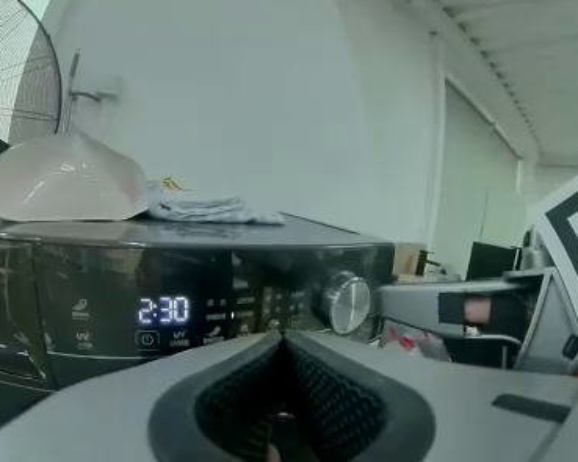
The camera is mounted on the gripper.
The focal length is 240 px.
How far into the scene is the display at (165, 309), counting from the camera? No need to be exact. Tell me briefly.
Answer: The distance between the lens and the display at (165, 309) is 16 centimetres.
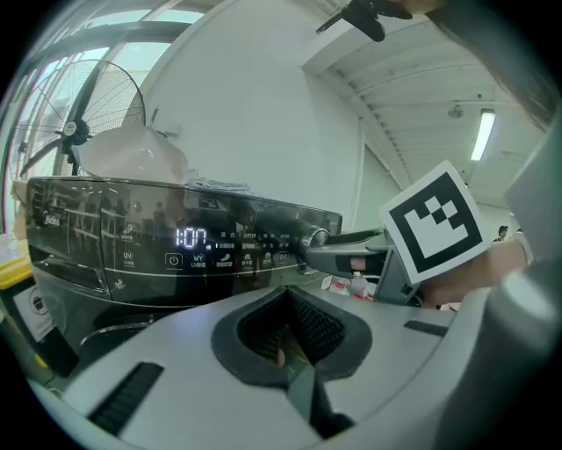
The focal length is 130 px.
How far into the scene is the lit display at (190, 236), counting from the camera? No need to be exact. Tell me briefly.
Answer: The distance between the lens and the lit display at (190, 236) is 12 centimetres.
